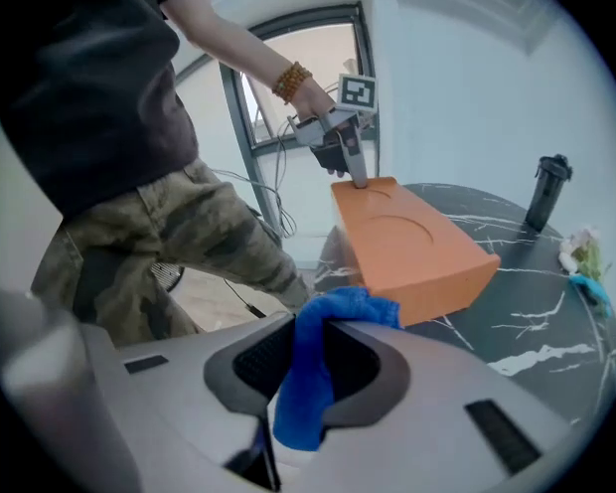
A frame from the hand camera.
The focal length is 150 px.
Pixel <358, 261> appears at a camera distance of 131 millimetres.
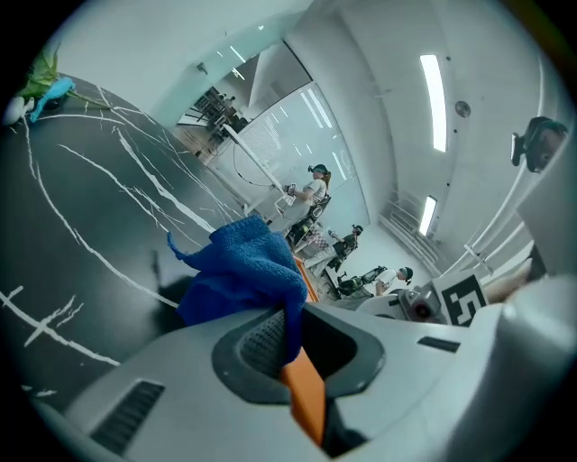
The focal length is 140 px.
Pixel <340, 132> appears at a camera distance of 2186 millimetres.
